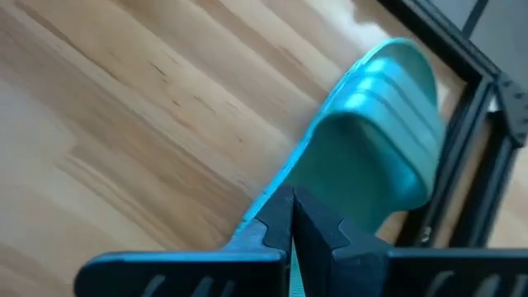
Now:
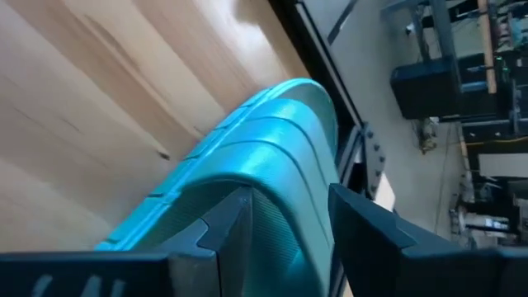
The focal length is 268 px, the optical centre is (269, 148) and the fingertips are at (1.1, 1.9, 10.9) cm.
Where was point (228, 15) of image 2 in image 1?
[350, 21]
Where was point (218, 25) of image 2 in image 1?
[341, 28]
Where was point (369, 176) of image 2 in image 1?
[512, 124]
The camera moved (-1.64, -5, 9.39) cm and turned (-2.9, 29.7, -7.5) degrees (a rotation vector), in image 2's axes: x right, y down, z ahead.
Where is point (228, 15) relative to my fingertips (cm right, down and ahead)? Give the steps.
Same point in image 1: (350, 21)
Lens distortion: small
With the camera's turn undone = (350, 21) rotated by (2.9, -29.7, 7.5) degrees = (225, 11)
Shift in y = 11 - 15 = -4 px, too small to triangulate
Depth by eye ~ 18.2 cm
Right of the camera = (x - centre x) * depth / focal length = (228 - 269) * 18.2 / 268 = -2.8 cm
Down from the camera = (y - centre y) * depth / focal length = (15 - 148) * 18.2 / 268 = -9.0 cm
Offset = (right, down, depth) - fingertips = (-2.8, -9.0, 18.2) - (1.1, 1.9, 10.9) = (-3.9, -10.9, 7.3) cm
Between the fingers? no
